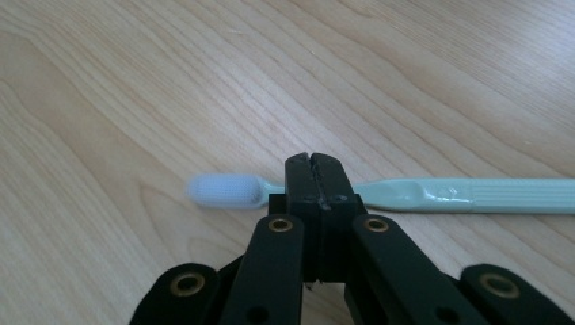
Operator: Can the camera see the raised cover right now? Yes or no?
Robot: no
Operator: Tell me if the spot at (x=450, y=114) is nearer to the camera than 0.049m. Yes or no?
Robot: no
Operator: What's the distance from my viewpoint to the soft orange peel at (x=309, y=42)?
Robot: soft orange peel not found
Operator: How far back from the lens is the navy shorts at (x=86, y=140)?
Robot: not visible
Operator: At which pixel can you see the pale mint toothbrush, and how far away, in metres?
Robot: (x=476, y=197), 0.104m
